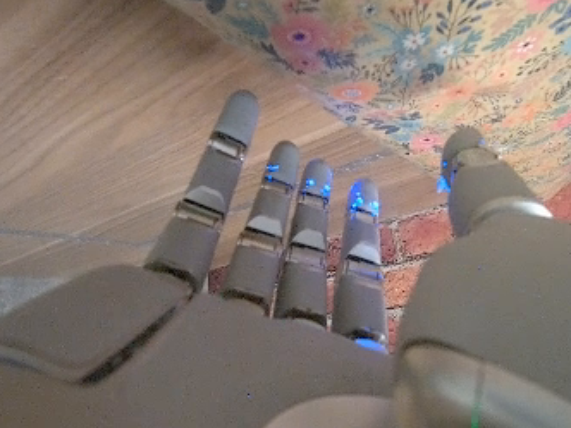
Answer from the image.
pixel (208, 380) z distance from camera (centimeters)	6.5
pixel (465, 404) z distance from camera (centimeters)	4.4
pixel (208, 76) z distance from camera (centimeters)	22.3
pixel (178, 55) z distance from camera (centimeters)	20.7
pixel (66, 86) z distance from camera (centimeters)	22.3
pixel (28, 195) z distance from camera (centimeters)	35.2
